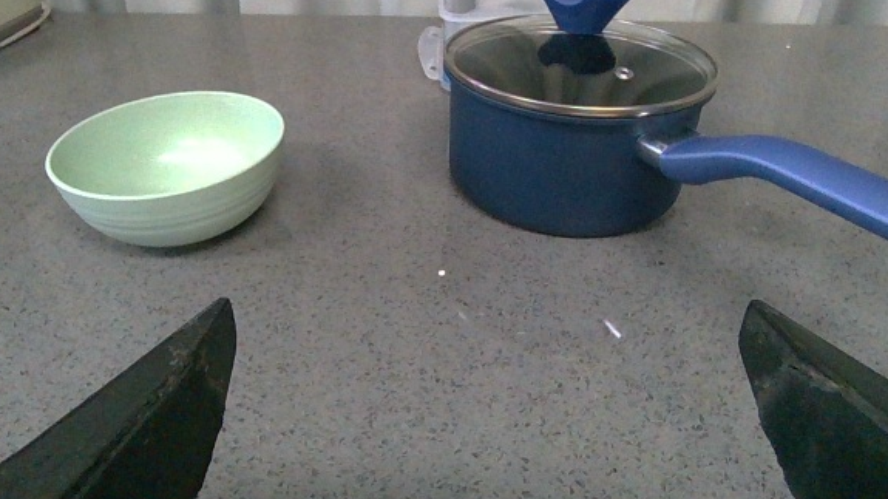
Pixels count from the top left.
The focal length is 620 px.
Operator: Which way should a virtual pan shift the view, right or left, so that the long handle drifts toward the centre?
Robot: Right.
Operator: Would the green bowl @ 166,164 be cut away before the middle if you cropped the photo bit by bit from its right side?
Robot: No.
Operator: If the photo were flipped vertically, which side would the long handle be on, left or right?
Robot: Right.
